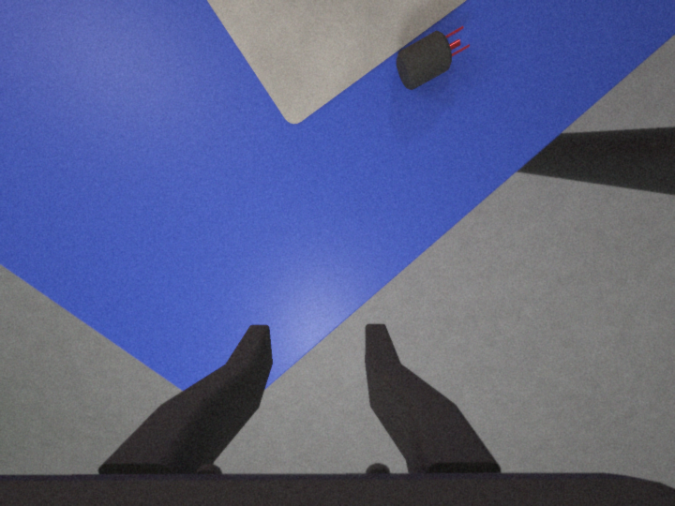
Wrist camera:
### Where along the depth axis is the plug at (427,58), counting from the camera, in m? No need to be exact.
about 0.22 meters

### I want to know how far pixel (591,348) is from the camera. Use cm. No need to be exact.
about 136 centimeters

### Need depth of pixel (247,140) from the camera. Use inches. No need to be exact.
about 11 inches

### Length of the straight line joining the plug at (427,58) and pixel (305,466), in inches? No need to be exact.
about 73 inches

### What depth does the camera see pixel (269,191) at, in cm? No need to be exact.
about 29 centimeters

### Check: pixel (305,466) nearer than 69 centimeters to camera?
no

